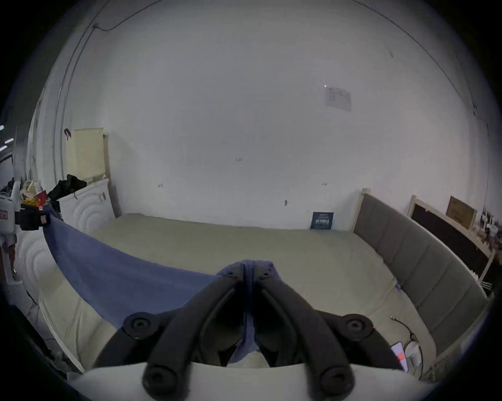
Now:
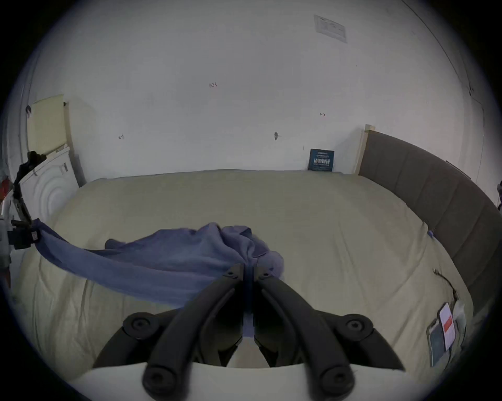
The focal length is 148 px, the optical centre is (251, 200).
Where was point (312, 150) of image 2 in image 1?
[315, 213]
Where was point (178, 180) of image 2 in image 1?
[206, 236]
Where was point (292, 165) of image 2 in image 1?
[297, 225]
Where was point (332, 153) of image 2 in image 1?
[331, 214]
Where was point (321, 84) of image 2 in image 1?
[325, 156]
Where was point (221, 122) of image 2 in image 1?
[241, 189]
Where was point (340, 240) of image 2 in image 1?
[317, 295]
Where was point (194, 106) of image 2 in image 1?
[220, 173]
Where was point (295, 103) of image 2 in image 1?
[302, 175]
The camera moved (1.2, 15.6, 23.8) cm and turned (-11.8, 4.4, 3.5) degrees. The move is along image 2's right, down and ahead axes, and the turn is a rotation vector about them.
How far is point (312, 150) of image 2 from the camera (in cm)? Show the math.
Match in image 1: (315, 213)
Lens distortion: too large to triangulate
Depth ~ 83.2 cm
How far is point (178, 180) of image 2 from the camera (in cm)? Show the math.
Match in image 1: (206, 236)
Lens distortion: too large to triangulate
Depth ~ 65.9 cm
